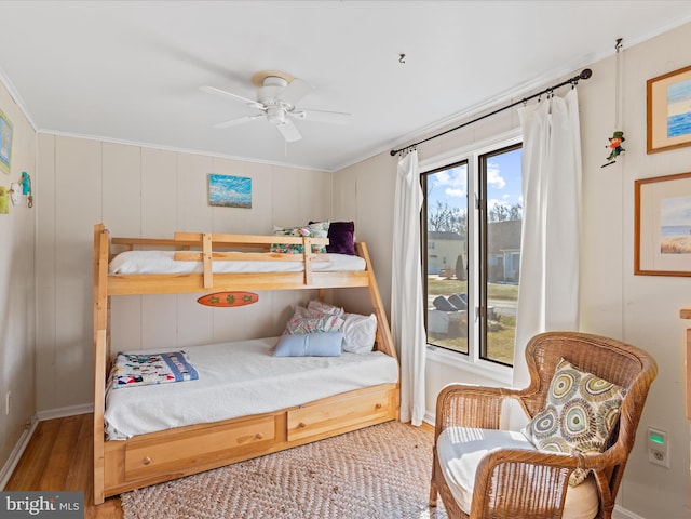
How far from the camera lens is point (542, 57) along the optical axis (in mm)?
2057

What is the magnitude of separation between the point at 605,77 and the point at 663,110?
0.36m

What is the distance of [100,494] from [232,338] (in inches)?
74.2

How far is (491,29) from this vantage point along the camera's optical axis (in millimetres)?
1805

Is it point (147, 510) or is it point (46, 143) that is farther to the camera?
point (46, 143)

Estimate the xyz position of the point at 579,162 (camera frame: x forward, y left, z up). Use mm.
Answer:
(2070, -1255, 519)

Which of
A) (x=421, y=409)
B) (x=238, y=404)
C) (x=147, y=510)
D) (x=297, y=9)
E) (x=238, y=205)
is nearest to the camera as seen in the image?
(x=297, y=9)

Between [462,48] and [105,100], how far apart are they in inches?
90.1

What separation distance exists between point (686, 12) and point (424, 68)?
1.14 metres

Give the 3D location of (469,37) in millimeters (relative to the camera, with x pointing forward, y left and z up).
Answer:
(1865, -598, 1073)

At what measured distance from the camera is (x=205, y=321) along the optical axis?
3.82 m

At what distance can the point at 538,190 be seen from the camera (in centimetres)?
221

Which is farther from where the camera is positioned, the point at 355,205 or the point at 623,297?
the point at 355,205

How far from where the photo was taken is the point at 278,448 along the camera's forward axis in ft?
8.84

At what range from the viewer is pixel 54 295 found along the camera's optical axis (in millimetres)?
3246

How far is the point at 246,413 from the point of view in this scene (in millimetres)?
2541

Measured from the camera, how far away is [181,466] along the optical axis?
238 cm

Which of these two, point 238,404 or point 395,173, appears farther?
point 395,173

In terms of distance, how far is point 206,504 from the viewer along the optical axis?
213 cm

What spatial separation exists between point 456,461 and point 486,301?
4.41 ft

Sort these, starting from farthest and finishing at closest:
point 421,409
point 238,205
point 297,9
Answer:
point 238,205 → point 421,409 → point 297,9

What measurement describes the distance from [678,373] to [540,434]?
67 centimetres

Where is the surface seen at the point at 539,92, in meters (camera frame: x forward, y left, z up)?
(2.30, -1.15, 0.99)
